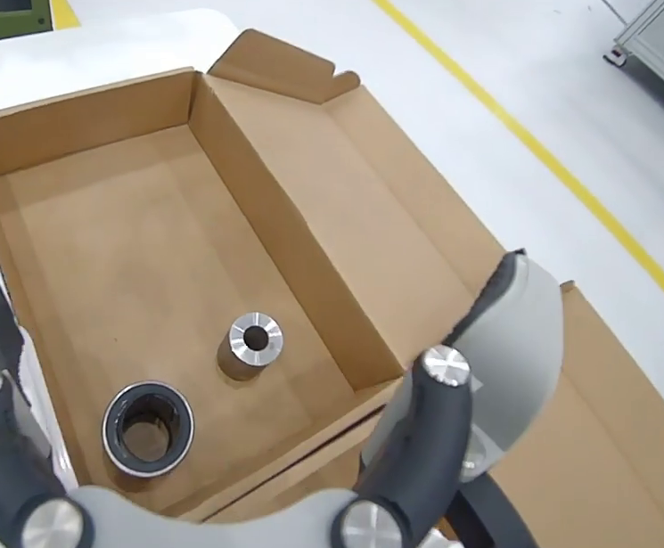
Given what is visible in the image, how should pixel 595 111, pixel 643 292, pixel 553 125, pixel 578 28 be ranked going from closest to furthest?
pixel 643 292, pixel 553 125, pixel 595 111, pixel 578 28

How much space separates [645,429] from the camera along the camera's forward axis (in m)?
0.448

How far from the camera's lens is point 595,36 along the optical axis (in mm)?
2734

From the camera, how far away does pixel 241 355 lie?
0.287m

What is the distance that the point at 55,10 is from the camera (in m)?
1.164

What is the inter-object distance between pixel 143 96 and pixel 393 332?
0.295 meters

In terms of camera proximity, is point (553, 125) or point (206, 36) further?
point (553, 125)

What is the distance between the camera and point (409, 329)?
339mm

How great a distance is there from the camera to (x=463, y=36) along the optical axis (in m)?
2.075

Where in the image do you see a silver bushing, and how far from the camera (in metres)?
[255, 345], 0.305 metres

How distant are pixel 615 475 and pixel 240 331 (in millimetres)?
353

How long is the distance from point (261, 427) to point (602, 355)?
0.340m

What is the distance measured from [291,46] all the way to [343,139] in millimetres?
127

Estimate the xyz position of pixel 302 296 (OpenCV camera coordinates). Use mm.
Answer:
(-28, 19, 369)

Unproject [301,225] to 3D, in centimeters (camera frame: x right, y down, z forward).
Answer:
(-2.6, -3.8, 34.0)

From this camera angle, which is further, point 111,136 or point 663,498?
point 663,498

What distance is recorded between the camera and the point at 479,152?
65.61 inches

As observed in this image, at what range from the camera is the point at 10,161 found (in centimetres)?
31.0
